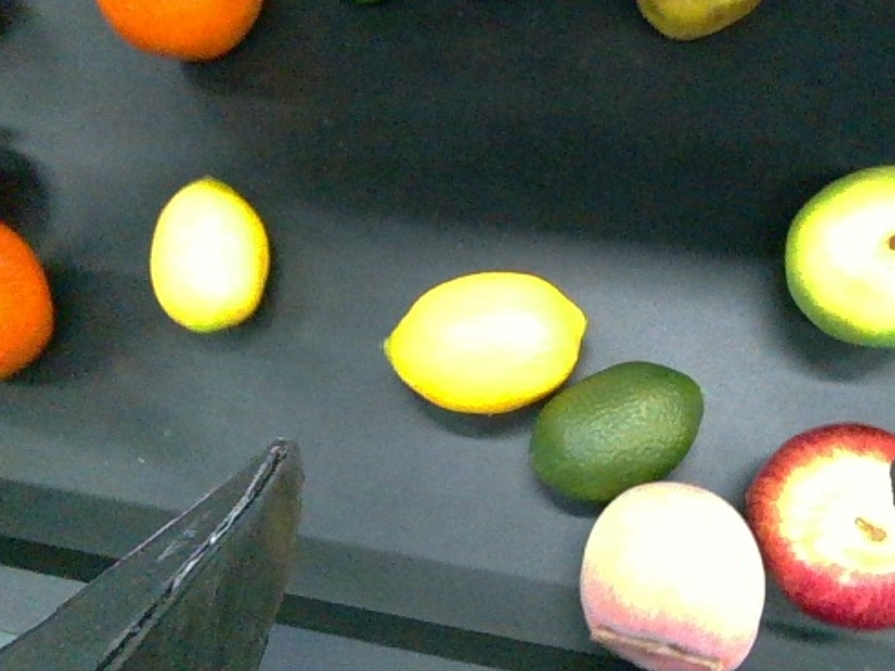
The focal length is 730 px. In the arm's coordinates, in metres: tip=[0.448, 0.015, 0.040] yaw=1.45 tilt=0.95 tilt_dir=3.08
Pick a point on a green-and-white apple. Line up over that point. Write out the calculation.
Green-and-white apple: pixel (886, 249)
Spot straight below the gripper: (584, 574)
Offset right in the picture ≈ 0.130 m
Offset up in the picture ≈ 0.130 m
Picture right, in the arm's axes = (cos(yaw), sin(yaw)) = (cos(1.45), sin(1.45)) = (0.121, 0.993)
Picture up, in the arm's axes = (-sin(yaw), cos(yaw)) = (-0.993, 0.121)
Move = offset right × picture right + offset up × picture up = 0.130 × (0.121, 0.993) + 0.130 × (-0.993, 0.121) = (-0.113, 0.145) m
Target = tip + move = (0.448, 0.015) + (-0.113, 0.145) = (0.335, 0.160) m
Length of the move = √((-0.113)² + 0.145²) = 0.184 m
Lined up to begin with (within 0.02 m)? 0.184 ≥ 0.02, so no
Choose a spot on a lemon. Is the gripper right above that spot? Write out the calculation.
Lemon: pixel (488, 340)
Spot straight below the gripper: (584, 574)
Offset right in the picture ≈ -0.041 m
Offset up in the picture ≈ 0.096 m
Picture right, in the arm's axes = (cos(yaw), sin(yaw)) = (cos(1.45), sin(1.45)) = (0.121, 0.993)
Picture up, in the arm's axes = (-sin(yaw), cos(yaw)) = (-0.993, 0.121)
Move = offset right × picture right + offset up × picture up = -0.041 × (0.121, 0.993) + 0.096 × (-0.993, 0.121) = (-0.100, -0.029) m
Target = tip + move = (0.448, 0.015) + (-0.100, -0.029) = (0.348, -0.014) m
Length of the move = √((-0.100)² + (-0.029)²) = 0.104 m
Lined up (within 0.02 m)? 0.104 ≥ 0.02, so no
